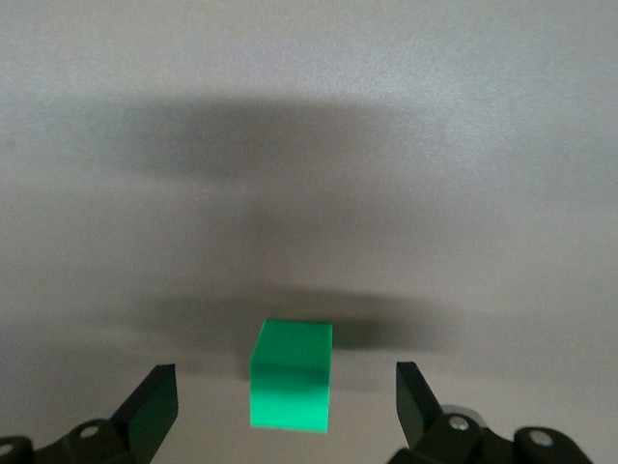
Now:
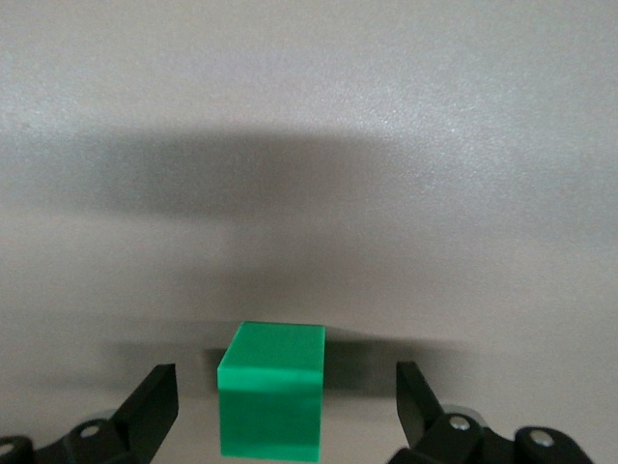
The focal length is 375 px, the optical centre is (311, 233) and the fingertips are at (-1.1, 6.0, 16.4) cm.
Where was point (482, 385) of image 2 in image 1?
[477, 347]
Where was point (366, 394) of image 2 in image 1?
[368, 350]
